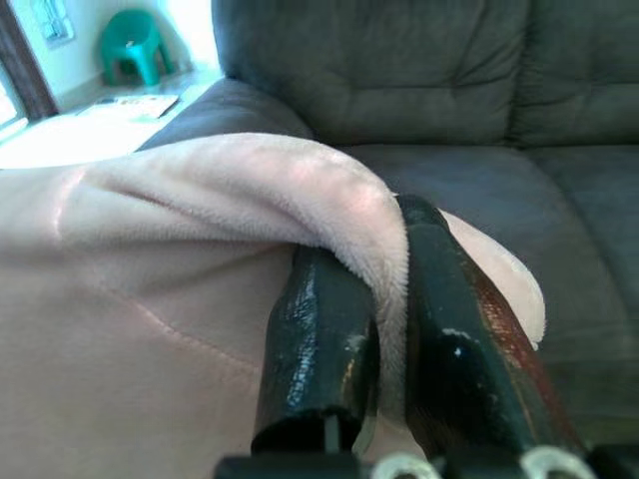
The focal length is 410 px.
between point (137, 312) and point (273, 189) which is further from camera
Point (137, 312)
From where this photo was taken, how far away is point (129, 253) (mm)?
93 mm
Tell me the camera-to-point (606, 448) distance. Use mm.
54 mm
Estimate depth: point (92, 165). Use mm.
104 mm
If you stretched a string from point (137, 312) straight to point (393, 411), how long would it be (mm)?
66 mm
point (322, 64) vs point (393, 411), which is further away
Point (322, 64)
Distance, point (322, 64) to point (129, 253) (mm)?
851 mm
